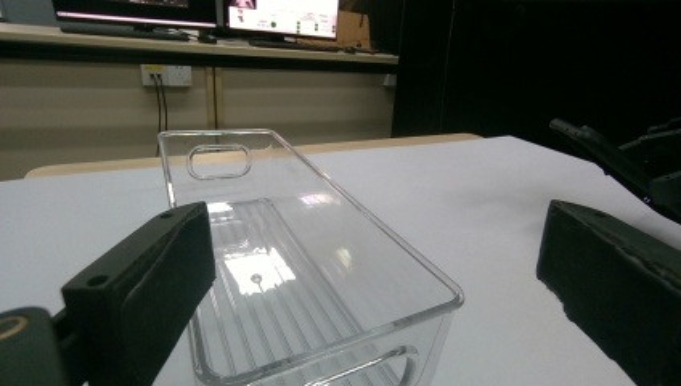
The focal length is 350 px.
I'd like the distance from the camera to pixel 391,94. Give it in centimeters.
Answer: 202.7
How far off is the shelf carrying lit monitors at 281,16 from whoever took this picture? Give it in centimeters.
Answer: 176.7
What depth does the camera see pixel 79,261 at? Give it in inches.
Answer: 9.9
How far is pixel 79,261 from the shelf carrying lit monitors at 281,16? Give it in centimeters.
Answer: 178.9
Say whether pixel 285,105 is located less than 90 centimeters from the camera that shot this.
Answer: no
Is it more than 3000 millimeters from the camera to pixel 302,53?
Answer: no
